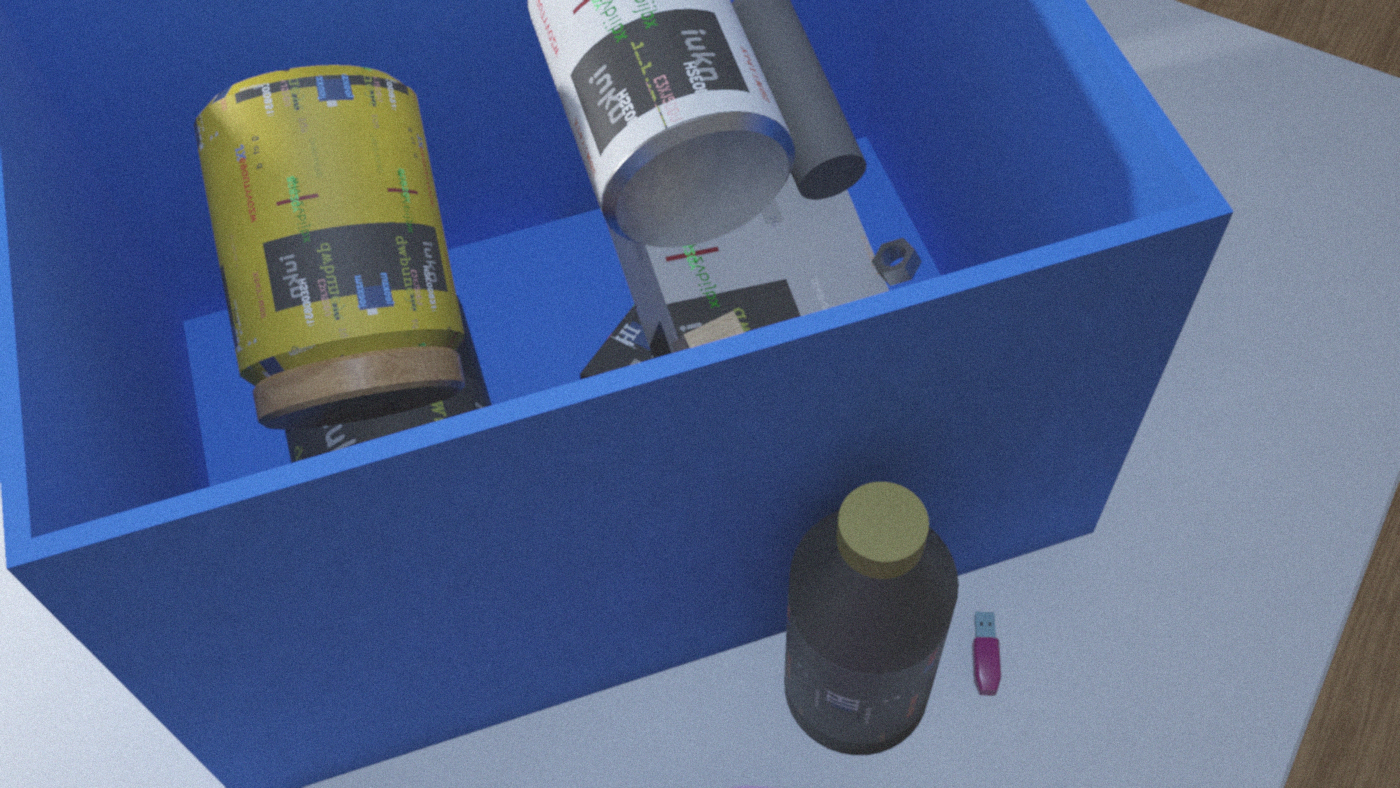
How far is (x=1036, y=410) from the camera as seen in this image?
518 mm

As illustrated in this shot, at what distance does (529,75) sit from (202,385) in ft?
0.718

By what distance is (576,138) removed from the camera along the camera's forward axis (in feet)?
1.725

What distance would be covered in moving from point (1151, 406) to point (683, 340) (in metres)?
0.264

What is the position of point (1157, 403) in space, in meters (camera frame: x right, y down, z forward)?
(0.215, 0.004, 0.669)

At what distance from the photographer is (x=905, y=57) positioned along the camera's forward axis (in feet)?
2.202

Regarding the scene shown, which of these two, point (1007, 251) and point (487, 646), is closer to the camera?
point (487, 646)

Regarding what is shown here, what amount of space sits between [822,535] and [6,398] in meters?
0.268

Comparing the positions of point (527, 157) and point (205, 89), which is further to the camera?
point (527, 157)

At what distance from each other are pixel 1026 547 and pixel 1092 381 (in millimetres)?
131

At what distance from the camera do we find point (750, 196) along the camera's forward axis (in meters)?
0.528

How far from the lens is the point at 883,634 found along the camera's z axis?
1.611ft

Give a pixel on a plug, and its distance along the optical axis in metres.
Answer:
(986, 655), 0.593 metres

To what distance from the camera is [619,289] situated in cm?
71.2

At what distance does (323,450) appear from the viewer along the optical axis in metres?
0.572

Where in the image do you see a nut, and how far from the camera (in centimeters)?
(894,253), 57.4 centimeters

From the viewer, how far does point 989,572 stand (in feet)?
2.049

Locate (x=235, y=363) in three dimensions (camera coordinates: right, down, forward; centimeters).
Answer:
(-22.7, -1.5, 69.4)

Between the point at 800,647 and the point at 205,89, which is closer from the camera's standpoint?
the point at 800,647
